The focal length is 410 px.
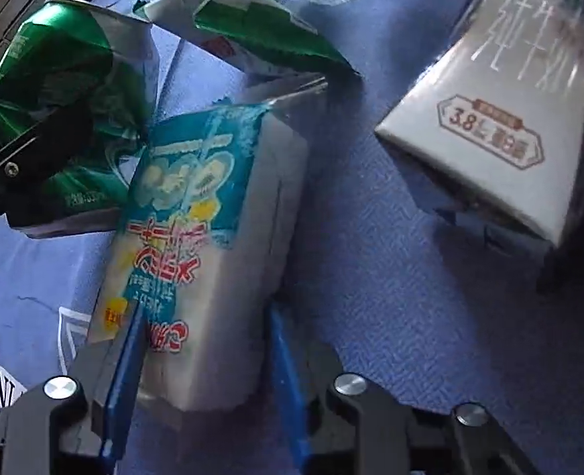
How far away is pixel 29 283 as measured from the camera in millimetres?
256

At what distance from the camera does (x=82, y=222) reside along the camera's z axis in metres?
0.15

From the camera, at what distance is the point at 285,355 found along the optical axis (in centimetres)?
9.9

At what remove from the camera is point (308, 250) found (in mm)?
147

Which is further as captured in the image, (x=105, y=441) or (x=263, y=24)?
(x=263, y=24)

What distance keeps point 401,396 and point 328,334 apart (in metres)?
0.03

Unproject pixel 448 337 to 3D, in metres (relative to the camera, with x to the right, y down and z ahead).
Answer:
(0.047, 0.029, 0.112)

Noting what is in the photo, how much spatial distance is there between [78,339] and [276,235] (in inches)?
5.71

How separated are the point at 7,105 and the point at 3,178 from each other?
3.5cm

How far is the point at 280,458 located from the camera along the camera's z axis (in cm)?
12.6

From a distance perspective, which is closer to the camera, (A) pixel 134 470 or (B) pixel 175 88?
(A) pixel 134 470

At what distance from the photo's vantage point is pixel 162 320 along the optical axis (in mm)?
119

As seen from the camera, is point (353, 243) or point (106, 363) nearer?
point (106, 363)

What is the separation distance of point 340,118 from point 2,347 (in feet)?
0.95

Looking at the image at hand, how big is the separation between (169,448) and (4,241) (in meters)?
0.28

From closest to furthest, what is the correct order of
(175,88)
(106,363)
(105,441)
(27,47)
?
(105,441)
(106,363)
(27,47)
(175,88)

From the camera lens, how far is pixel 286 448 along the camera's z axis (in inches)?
4.96

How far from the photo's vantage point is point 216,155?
0.13m

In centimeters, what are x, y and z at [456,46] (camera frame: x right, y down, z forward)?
(3.9, -4.1, 8.1)

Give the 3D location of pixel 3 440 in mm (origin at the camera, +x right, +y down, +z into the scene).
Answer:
(-55, 43, 60)

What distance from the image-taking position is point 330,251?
0.14 m

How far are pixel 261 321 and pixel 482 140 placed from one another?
8.5cm

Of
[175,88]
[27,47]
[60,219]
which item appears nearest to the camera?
[27,47]
